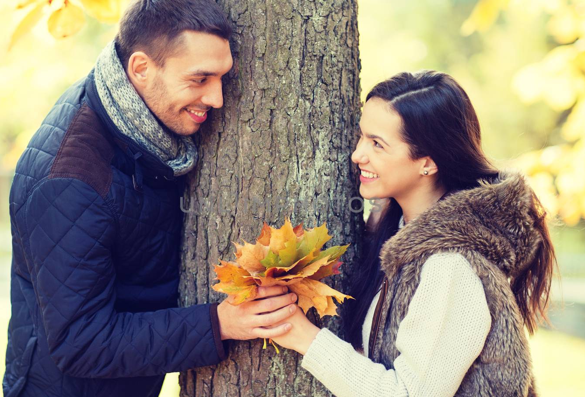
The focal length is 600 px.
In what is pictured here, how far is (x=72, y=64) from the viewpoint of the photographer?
634 centimetres

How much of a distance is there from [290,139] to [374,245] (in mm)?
538

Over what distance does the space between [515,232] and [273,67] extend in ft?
3.29

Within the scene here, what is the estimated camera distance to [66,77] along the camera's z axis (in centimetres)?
604

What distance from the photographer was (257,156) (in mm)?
2177

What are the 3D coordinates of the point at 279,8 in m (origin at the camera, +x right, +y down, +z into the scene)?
(-0.05, -0.68, 2.16)

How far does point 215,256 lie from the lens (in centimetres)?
223

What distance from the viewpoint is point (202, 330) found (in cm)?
201

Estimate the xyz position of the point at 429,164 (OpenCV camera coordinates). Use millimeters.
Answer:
(489, -121, 2169)

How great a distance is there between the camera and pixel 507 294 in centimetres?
190

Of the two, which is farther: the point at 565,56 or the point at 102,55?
the point at 565,56

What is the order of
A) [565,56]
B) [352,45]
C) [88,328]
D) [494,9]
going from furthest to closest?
[565,56] > [494,9] > [352,45] > [88,328]

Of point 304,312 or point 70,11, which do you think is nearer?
point 304,312

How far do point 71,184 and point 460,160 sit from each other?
135 centimetres

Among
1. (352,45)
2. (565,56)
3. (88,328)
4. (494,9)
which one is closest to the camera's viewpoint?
(88,328)

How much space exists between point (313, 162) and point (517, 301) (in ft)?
2.93

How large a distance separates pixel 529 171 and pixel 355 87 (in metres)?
2.51

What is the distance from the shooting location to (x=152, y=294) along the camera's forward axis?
226 cm

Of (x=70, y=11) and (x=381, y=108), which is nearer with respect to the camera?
(x=381, y=108)

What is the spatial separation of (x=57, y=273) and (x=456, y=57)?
59.0 ft

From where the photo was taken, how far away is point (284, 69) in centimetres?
217

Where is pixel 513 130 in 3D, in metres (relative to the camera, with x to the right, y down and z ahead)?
(5.68, -1.75, 15.65)

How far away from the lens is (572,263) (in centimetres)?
1132
